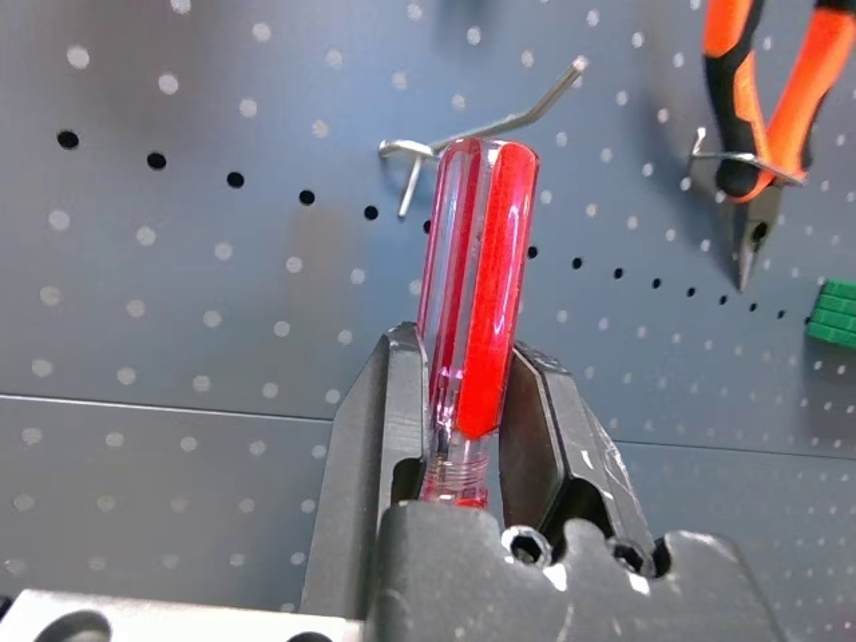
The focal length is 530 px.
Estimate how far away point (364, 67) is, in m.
0.199
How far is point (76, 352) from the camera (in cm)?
18.6
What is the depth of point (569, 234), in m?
0.240
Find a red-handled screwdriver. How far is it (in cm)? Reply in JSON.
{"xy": [478, 286], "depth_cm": 15.7}
